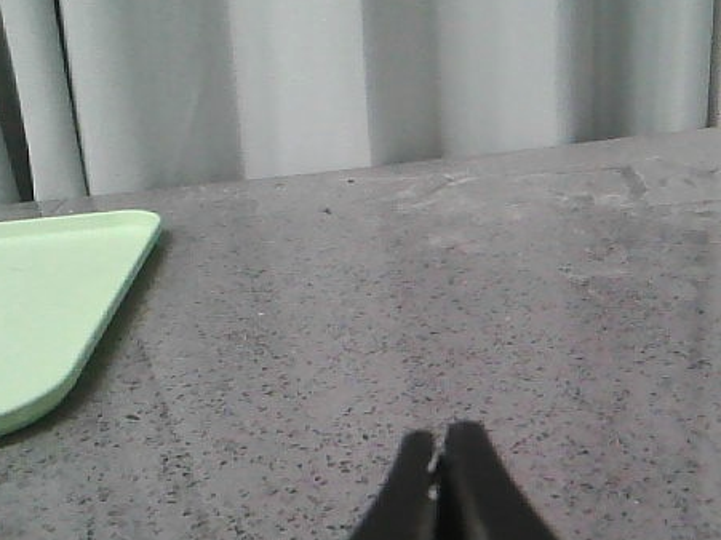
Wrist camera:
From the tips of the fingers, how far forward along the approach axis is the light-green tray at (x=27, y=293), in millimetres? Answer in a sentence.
The approach depth from the fingertips to the light-green tray at (x=27, y=293) is about 310 millimetres.
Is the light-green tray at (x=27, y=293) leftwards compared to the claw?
yes
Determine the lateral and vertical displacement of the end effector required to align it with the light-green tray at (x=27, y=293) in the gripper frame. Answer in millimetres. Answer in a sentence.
Aligning the claw with the light-green tray at (x=27, y=293) in gripper coordinates takes 233 millimetres to the left and 96 millimetres down.
